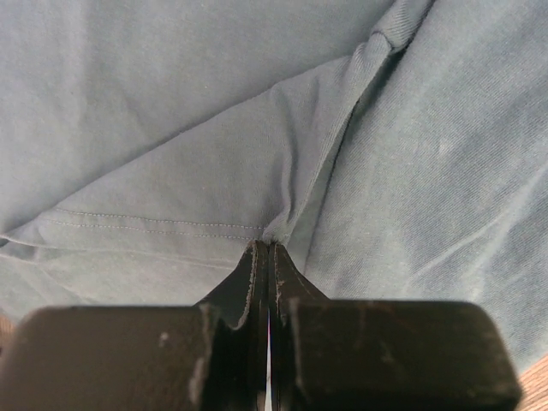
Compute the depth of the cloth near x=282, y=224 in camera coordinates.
14.2 centimetres.

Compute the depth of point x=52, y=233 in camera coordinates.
17.0 centimetres.

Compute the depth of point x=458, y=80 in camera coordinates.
10.4 centimetres.

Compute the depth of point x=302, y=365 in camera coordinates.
3.2 centimetres.

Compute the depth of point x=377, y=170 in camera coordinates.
12.3 centimetres.

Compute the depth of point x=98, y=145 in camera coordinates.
15.8 centimetres.

